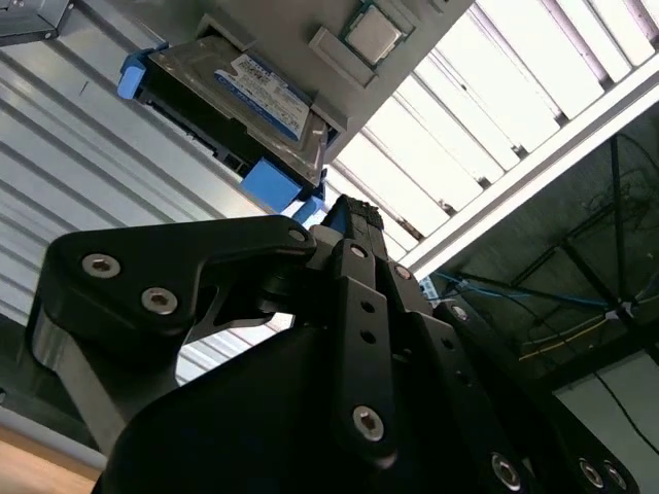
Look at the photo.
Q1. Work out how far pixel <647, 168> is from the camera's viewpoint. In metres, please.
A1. I'd estimate 1.190 m.

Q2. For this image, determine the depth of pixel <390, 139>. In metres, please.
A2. Estimated at 0.358 m.

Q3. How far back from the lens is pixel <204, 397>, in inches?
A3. I'd estimate 2.4 in.

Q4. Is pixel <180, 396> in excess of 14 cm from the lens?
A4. no

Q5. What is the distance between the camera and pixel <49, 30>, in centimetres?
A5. It's roughly 30.9 cm from the lens.

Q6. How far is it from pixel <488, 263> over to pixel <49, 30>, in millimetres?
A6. Roughly 1341 mm in a straight line.

